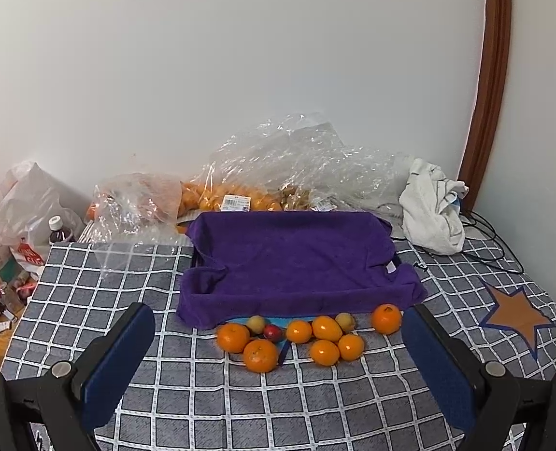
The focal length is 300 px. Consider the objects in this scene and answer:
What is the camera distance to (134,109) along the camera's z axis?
1.825 ft

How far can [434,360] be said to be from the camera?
0.261 feet

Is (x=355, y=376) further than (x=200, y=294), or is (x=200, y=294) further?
(x=200, y=294)

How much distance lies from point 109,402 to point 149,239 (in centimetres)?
45.8

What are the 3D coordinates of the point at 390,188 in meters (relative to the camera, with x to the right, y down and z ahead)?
(0.260, -0.085, 0.647)

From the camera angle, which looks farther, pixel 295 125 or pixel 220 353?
pixel 295 125

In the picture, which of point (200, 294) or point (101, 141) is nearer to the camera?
point (200, 294)

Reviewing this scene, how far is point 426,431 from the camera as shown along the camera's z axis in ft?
0.803

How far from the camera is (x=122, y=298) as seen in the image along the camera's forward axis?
38.7cm

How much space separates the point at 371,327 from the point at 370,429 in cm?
15.4

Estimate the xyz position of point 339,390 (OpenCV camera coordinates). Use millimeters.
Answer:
(71, 192, 302)

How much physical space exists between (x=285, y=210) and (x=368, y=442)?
1.491 ft

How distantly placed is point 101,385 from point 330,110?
25.73 inches

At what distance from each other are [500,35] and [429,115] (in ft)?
1.076

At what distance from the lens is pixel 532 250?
51.3cm

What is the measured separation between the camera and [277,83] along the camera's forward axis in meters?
0.574

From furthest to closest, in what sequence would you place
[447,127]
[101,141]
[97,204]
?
[447,127], [101,141], [97,204]

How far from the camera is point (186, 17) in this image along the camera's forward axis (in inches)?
18.47

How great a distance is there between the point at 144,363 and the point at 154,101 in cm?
51.1

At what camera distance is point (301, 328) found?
35.3cm

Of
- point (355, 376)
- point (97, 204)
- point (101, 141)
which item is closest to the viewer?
point (355, 376)

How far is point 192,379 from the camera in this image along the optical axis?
300mm

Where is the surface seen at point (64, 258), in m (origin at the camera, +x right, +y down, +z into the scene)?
(-0.377, 0.060, 0.423)
